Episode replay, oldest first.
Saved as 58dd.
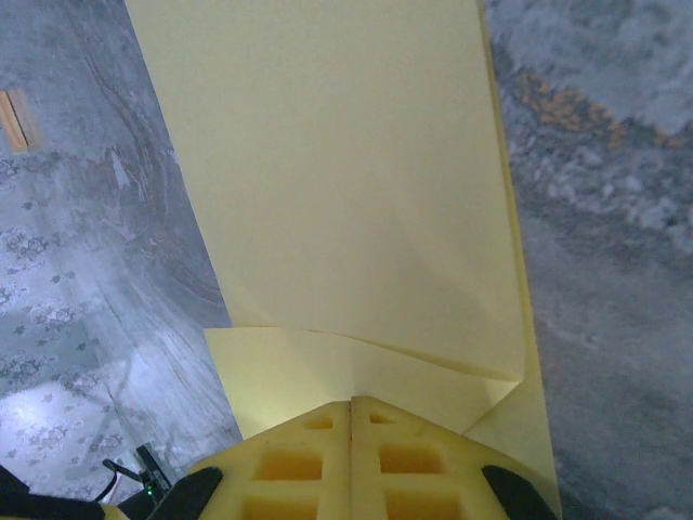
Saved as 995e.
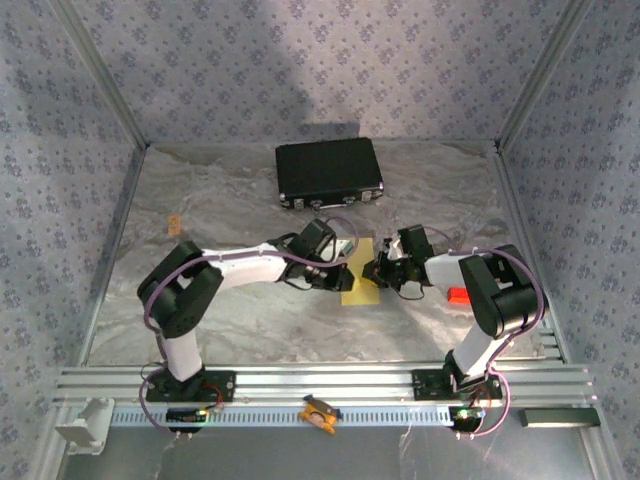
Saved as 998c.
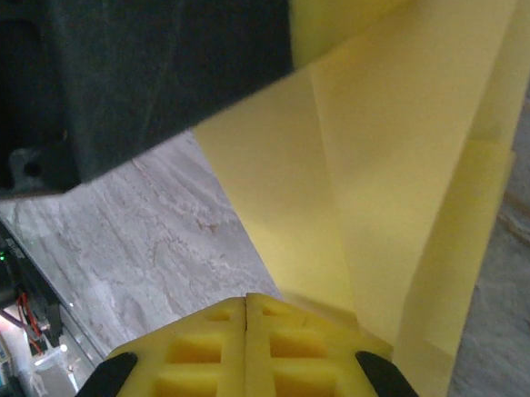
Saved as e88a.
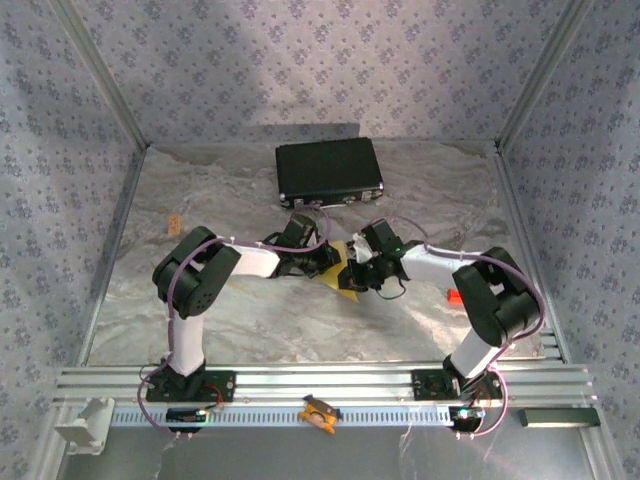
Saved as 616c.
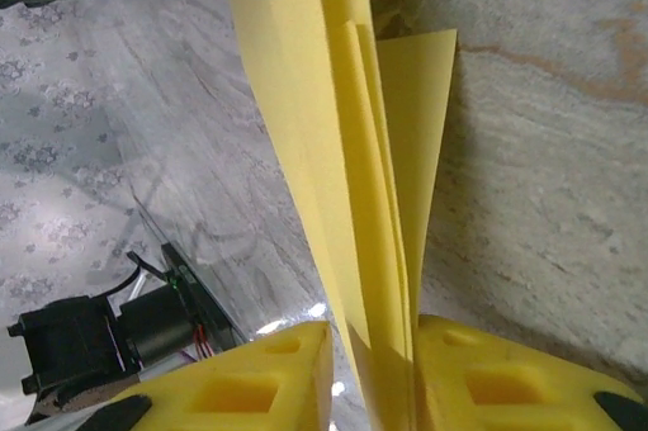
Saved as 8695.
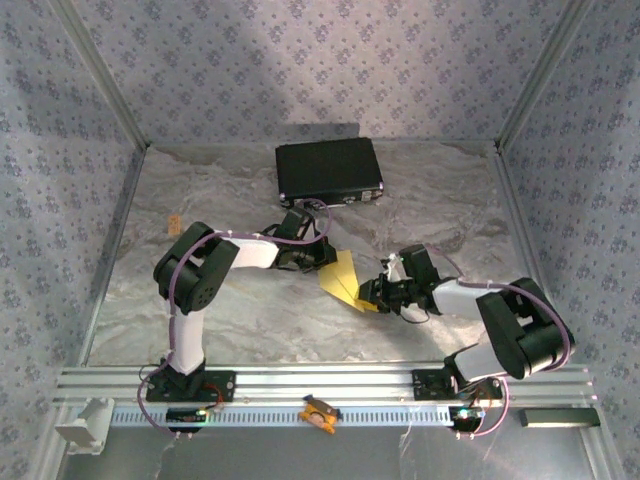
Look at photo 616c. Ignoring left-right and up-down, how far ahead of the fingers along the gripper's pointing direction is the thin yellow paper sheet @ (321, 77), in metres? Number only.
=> 0.006
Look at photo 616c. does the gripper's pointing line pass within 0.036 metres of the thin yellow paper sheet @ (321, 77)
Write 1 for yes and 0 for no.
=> 0
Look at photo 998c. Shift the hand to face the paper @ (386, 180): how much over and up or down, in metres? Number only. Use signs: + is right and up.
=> 0.035, 0.034
